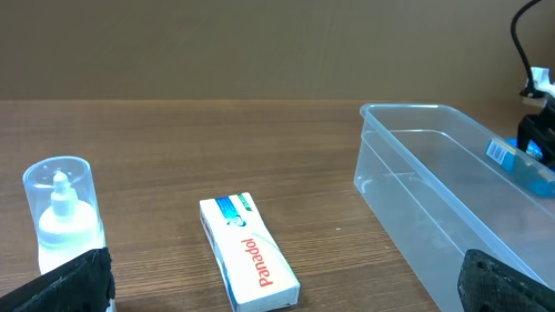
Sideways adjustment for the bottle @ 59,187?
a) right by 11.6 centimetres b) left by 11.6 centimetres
b
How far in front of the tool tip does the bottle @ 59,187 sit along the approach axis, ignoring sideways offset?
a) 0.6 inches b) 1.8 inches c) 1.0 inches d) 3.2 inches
d
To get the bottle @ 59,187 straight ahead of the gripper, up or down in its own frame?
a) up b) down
b
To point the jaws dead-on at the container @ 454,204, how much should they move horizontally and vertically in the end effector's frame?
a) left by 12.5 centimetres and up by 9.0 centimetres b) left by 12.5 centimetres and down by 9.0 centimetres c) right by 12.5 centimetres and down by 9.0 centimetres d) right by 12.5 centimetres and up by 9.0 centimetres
c
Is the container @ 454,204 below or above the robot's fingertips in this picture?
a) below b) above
b
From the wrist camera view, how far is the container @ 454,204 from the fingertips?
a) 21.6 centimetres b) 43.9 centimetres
a
